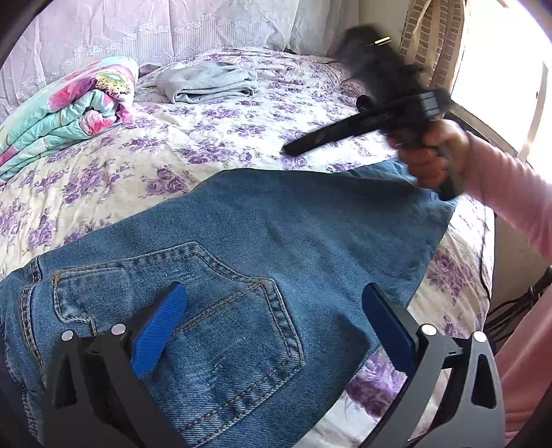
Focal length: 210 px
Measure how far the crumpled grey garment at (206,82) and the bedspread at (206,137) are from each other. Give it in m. 0.235 metres.
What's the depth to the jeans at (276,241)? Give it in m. 0.146 metres.
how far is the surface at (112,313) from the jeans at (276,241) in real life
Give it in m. 0.112 metres.
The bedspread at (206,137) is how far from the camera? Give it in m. 0.281 metres.
